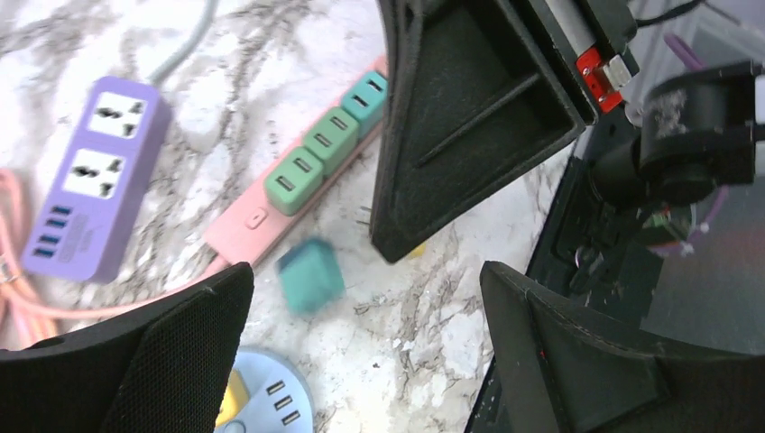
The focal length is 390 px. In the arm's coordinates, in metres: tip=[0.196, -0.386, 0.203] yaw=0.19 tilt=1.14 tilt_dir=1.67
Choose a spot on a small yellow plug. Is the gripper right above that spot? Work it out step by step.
Small yellow plug: pixel (237, 391)
Where the gripper would land: (336, 297)
Offset right in the image ≈ -0.063 m
Offset up in the image ≈ -0.062 m
Image right, in the arm's axes = (cos(yaw), sin(yaw)) = (cos(0.19), sin(0.19)) = (0.982, 0.189)
Image up, in the arm's axes = (-sin(yaw), cos(yaw)) = (-0.189, 0.982)
Move = offset right × image right + offset up × image up = -0.063 × (0.982, 0.189) + (-0.062) × (-0.189, 0.982) = (-0.050, -0.073) m
New position = tip + move = (0.196, -0.386) + (-0.050, -0.073) = (0.146, -0.459) m
Distance to move = √((-0.050)² + (-0.073)²) = 0.088 m
Lined up (within 0.02 m)? 0.088 ≥ 0.02, so no
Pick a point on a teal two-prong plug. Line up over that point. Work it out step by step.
Teal two-prong plug: pixel (296, 178)
Where the gripper would land: (336, 297)
Offset right in the image ≈ -0.033 m
Offset up in the image ≈ 0.078 m
Image right, in the arm's axes = (cos(yaw), sin(yaw)) = (cos(0.19), sin(0.19)) = (0.982, 0.189)
Image up, in the arm's axes = (-sin(yaw), cos(yaw)) = (-0.189, 0.982)
Move = offset right × image right + offset up × image up = -0.033 × (0.982, 0.189) + 0.078 × (-0.189, 0.982) = (-0.047, 0.070) m
New position = tip + move = (0.196, -0.386) + (-0.047, 0.070) = (0.149, -0.316) m
Distance to move = √((-0.047)² + 0.070²) = 0.084 m
Already lined up (within 0.02 m)? 0.084 ≥ 0.02, so no
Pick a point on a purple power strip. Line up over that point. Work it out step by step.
Purple power strip: pixel (88, 214)
Where the gripper would land: (336, 297)
Offset right in the image ≈ -0.181 m
Offset up in the image ≈ 0.057 m
Image right, in the arm's axes = (cos(yaw), sin(yaw)) = (cos(0.19), sin(0.19)) = (0.982, 0.189)
Image up, in the arm's axes = (-sin(yaw), cos(yaw)) = (-0.189, 0.982)
Move = offset right × image right + offset up × image up = -0.181 × (0.982, 0.189) + 0.057 × (-0.189, 0.982) = (-0.189, 0.022) m
New position = tip + move = (0.196, -0.386) + (-0.189, 0.022) = (0.007, -0.364) m
Distance to move = √((-0.189)² + 0.022²) = 0.190 m
Already lined up (within 0.02 m)? 0.190 ≥ 0.02, so no
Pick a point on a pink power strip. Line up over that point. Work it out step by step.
Pink power strip: pixel (245, 232)
Where the gripper would land: (336, 297)
Offset right in the image ≈ -0.071 m
Offset up in the image ≈ 0.048 m
Image right, in the arm's axes = (cos(yaw), sin(yaw)) = (cos(0.19), sin(0.19)) = (0.982, 0.189)
Image up, in the arm's axes = (-sin(yaw), cos(yaw)) = (-0.189, 0.982)
Move = offset right × image right + offset up × image up = -0.071 × (0.982, 0.189) + 0.048 × (-0.189, 0.982) = (-0.079, 0.034) m
New position = tip + move = (0.196, -0.386) + (-0.079, 0.034) = (0.117, -0.352) m
Distance to move = √((-0.079)² + 0.034²) = 0.086 m
Already lined up (within 0.02 m)? 0.086 ≥ 0.02, so no
